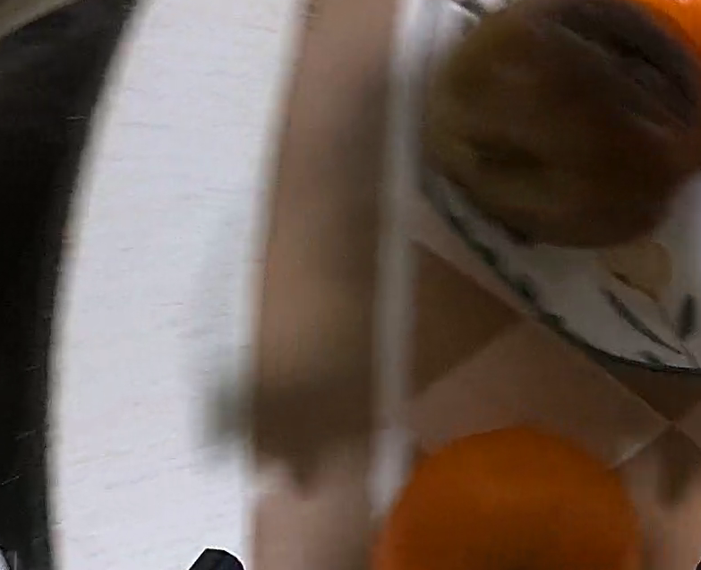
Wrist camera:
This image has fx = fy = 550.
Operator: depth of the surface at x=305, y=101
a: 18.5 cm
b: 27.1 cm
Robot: a
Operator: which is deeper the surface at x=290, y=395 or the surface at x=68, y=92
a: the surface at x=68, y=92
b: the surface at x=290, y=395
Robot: a
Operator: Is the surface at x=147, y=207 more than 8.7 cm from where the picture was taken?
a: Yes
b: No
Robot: a
